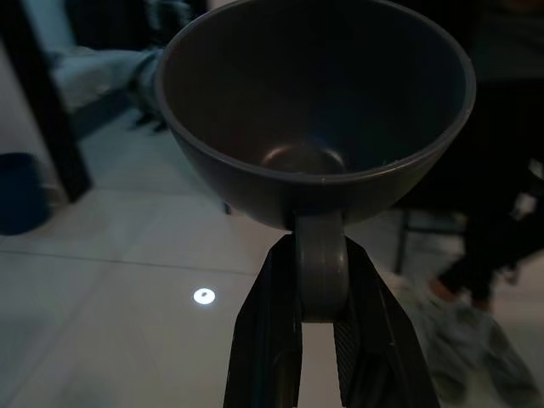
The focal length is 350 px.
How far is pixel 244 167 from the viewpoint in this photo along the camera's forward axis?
7.3 centimetres

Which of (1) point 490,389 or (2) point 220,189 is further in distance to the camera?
(1) point 490,389

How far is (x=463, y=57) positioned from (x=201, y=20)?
8.0cm

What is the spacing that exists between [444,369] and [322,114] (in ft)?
2.93

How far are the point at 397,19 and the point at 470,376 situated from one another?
0.96m

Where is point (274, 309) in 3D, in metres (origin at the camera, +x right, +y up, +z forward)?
(0.000, -0.024, 0.075)

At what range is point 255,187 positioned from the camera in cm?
7.7

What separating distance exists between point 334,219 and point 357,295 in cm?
1.8

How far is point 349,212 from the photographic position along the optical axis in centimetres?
8.4

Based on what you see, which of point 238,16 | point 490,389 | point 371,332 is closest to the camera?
point 371,332

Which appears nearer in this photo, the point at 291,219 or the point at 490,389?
the point at 291,219

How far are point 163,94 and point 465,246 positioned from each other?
0.94m

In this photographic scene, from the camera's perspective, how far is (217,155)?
7.5 cm

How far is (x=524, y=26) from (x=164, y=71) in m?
1.00

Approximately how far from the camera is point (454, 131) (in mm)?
80

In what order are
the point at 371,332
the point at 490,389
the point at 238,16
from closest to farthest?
the point at 371,332
the point at 238,16
the point at 490,389

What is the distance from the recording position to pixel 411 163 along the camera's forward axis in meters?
0.07

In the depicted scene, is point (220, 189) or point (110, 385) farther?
point (110, 385)

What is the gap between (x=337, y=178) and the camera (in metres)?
0.07

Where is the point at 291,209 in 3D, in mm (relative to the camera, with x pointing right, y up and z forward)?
(4, -2, 81)

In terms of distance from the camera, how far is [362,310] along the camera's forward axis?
74 millimetres

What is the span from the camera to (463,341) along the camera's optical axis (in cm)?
86.3

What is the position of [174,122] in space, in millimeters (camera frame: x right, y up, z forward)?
(-24, 19, 83)
